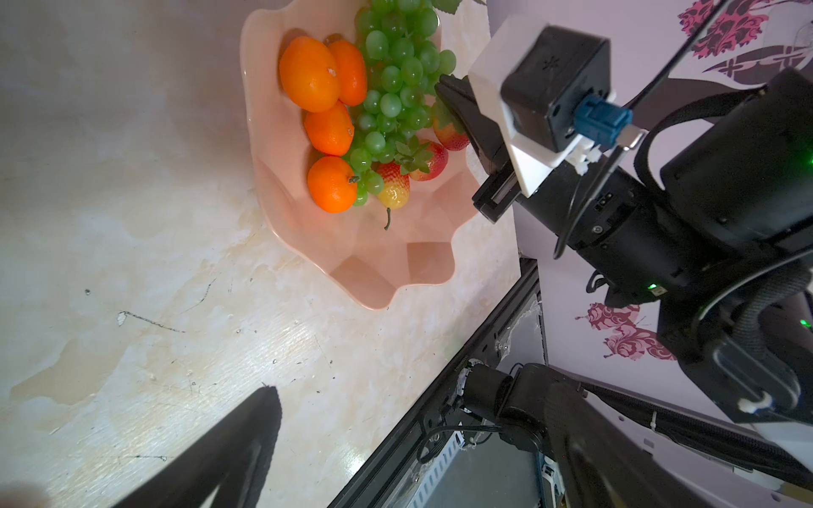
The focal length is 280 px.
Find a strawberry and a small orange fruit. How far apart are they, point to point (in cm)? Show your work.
Strawberry: pixel (436, 163), depth ≈ 28.1 cm
Small orange fruit: pixel (309, 67), depth ≈ 18.3 cm
Gap in the image plane ≈ 9.6 cm
Depth gap = 28.1 − 18.3 = 9.8 cm
Straight-line distance = √(gap in the image plane² + depth gap²) = √(9.6² + 9.8²) = 13.7 cm
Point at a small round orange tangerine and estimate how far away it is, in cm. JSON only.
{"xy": [348, 57], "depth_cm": 21.3}
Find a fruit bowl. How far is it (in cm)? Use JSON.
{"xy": [374, 260], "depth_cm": 26.3}
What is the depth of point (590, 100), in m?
0.11
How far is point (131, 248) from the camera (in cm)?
16.9
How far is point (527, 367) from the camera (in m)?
0.39
